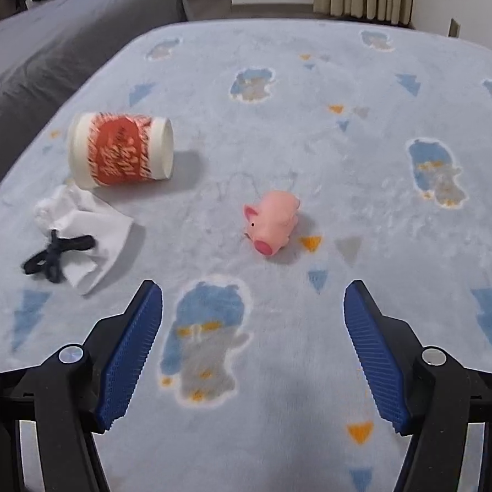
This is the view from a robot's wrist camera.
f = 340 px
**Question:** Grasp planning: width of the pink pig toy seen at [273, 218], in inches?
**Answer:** 1.6 inches

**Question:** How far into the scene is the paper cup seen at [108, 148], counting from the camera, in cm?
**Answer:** 25.2 centimeters

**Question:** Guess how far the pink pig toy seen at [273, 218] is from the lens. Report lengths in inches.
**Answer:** 8.7 inches

